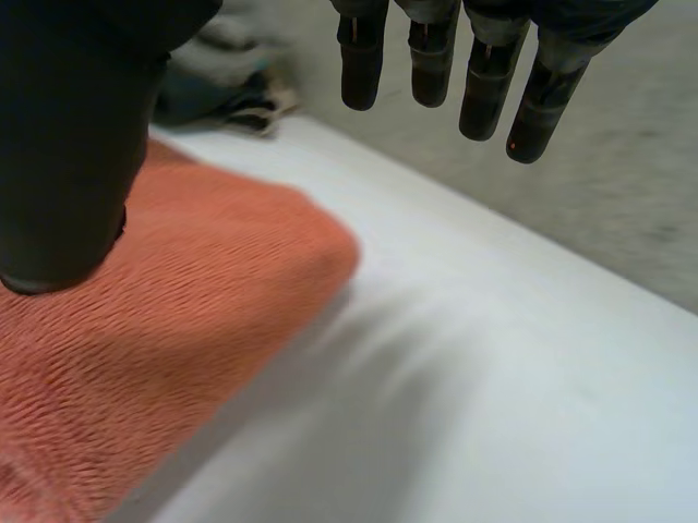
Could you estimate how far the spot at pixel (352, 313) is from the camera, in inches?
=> 10.8 in
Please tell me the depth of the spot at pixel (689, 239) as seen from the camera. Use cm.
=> 50.9 cm
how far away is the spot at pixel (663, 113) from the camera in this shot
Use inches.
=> 19.6 in
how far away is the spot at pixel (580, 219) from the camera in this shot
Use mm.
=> 573 mm
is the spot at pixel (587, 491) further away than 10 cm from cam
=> yep
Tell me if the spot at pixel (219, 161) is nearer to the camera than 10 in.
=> nope
